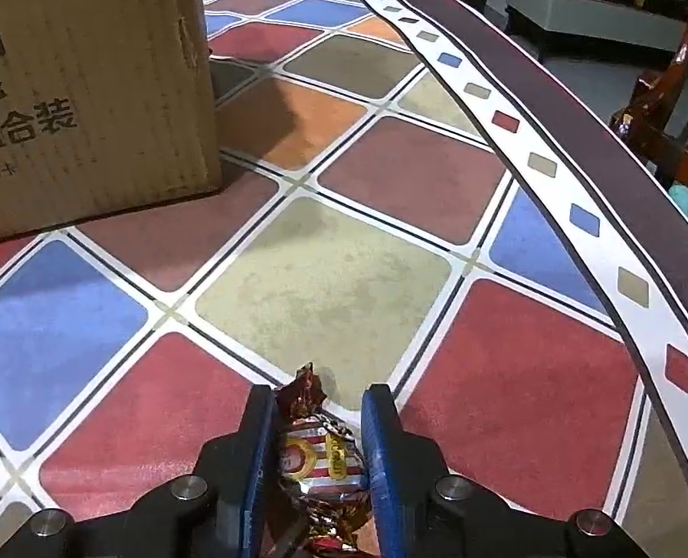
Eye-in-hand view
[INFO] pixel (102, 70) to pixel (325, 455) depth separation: 25 millimeters.
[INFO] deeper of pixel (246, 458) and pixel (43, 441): Pixel (43, 441).
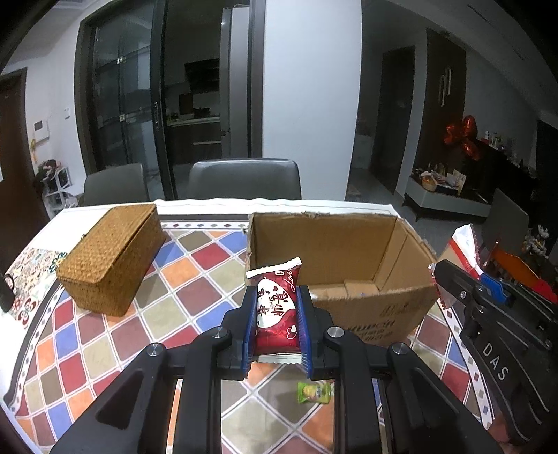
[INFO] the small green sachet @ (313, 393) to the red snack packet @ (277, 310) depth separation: 117 millimeters.
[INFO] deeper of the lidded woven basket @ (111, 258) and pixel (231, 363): The lidded woven basket @ (111, 258).
